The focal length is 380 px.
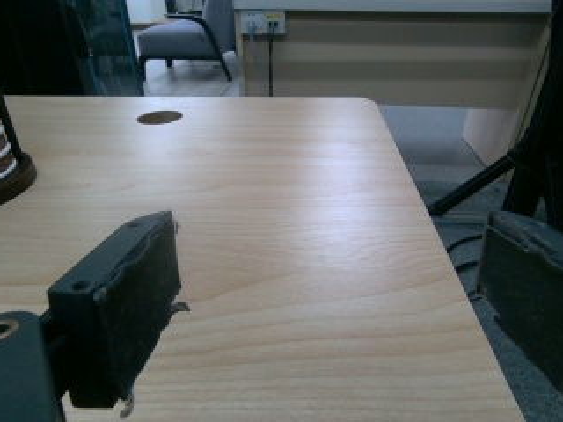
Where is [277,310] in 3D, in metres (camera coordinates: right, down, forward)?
(-0.002, 0.047, 0.179)

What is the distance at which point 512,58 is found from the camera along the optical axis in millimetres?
1459

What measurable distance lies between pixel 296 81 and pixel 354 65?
0.241 meters

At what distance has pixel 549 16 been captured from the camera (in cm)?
138.2

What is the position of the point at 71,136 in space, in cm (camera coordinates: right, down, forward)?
(-21.0, -7.5, 38.8)

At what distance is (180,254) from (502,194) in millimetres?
1642

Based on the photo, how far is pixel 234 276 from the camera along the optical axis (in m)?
0.200

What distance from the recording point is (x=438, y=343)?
0.160 m

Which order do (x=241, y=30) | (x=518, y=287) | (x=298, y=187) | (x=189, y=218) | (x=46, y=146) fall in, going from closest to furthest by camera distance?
(x=518, y=287) < (x=189, y=218) < (x=298, y=187) < (x=46, y=146) < (x=241, y=30)

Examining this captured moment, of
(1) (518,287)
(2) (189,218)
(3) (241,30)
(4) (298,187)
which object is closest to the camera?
(1) (518,287)

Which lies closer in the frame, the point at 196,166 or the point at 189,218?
the point at 189,218

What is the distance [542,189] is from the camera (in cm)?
122.6

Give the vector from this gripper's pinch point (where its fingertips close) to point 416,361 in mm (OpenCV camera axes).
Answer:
(42, 53, 41)

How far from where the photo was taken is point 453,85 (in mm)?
1529

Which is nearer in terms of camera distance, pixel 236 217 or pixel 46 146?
pixel 236 217

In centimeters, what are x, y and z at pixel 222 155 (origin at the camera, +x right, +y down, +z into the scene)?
(-5.1, -4.8, 33.5)

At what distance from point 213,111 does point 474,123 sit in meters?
1.938

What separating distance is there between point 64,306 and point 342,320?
13.0cm

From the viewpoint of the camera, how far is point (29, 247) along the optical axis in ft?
0.752

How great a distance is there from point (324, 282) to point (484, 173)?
1348mm

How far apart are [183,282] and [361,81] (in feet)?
4.958

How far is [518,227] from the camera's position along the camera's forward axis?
0.264ft

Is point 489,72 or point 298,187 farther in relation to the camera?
point 489,72

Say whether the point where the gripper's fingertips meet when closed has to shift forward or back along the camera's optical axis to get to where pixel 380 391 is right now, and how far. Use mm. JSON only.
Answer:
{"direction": "forward", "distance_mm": 30}

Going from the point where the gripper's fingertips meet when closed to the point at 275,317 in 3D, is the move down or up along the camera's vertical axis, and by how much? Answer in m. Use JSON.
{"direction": "down", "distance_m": 0.040}

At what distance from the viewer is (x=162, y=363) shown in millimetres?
156

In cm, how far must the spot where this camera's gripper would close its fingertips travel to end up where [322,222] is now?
13.1
